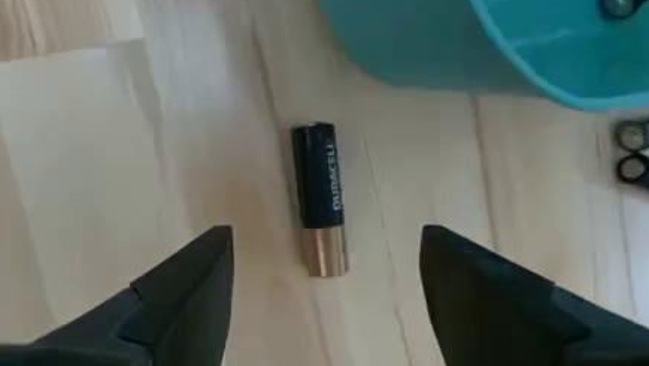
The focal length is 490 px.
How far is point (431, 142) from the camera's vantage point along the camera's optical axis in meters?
0.178

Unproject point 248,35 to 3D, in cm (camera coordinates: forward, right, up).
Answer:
(14.8, -2.4, 4.6)

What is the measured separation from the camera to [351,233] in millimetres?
167

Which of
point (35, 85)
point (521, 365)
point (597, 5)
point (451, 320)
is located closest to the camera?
point (521, 365)

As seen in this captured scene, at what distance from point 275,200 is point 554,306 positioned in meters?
0.098

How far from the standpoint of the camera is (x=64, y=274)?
0.131 metres

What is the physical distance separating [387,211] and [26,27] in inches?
4.95

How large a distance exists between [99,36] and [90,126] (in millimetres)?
26

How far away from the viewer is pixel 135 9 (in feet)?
0.437

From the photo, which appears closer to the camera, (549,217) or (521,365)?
(521,365)

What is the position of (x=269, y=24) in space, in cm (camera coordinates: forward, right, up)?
(15.0, -1.8, 5.0)

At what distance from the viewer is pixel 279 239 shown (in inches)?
6.17

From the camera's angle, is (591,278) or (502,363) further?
(591,278)

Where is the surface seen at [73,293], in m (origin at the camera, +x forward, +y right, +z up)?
(0.132, -0.072, -0.032)

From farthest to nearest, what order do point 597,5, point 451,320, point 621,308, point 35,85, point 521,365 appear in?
point 621,308 → point 597,5 → point 35,85 → point 451,320 → point 521,365

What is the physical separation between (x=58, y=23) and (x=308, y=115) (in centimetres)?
7.8

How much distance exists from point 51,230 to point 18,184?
0.015 metres

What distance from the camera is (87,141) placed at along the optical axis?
131 mm

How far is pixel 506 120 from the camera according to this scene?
192 mm

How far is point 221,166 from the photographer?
147 millimetres

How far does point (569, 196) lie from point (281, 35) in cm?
13.8

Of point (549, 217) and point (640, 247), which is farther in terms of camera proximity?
point (640, 247)

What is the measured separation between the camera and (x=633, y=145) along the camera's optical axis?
21.9 centimetres
